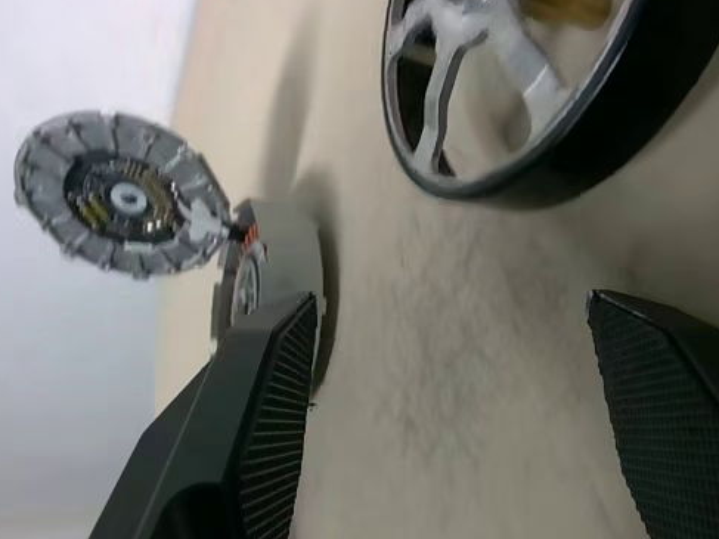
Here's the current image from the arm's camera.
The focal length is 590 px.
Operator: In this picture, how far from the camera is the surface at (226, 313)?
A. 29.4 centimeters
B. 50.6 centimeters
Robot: A. 29.4 centimeters
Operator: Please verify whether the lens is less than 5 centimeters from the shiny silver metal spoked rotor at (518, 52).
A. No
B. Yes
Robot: A. No
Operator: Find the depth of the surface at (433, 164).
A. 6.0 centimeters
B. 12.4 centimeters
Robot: B. 12.4 centimeters
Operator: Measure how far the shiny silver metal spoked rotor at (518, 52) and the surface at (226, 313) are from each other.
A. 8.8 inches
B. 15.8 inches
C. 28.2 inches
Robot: A. 8.8 inches
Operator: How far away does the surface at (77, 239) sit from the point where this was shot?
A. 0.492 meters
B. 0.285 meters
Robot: B. 0.285 meters
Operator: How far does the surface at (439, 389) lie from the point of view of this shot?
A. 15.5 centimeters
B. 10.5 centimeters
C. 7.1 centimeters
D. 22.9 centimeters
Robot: A. 15.5 centimeters
